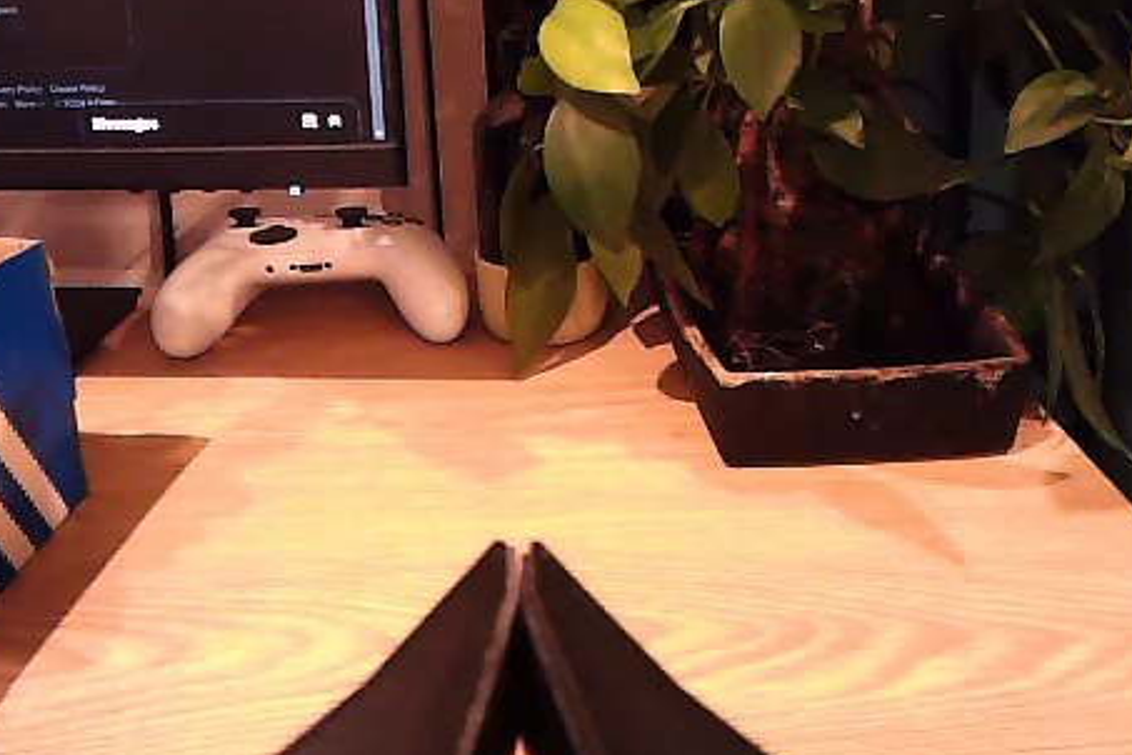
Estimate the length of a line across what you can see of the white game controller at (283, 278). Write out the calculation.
True size: about 14.7 cm
Edges: (163, 285), (458, 268)
Size in pixels = sqrt((458 - 163)^2 + (285 - 268)^2) = 295 px
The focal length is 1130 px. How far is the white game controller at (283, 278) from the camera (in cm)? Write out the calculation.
Depth = focal length * true size / size in pixels = 1130 * 14.7 / 295 = 56.3 cm
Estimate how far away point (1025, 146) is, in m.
0.378
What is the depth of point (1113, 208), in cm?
38.7
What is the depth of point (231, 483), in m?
0.456
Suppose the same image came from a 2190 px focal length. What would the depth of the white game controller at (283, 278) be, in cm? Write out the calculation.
Depth = focal length * true size / size in pixels = 2190 * 14.7 / 295 = 109.1 cm
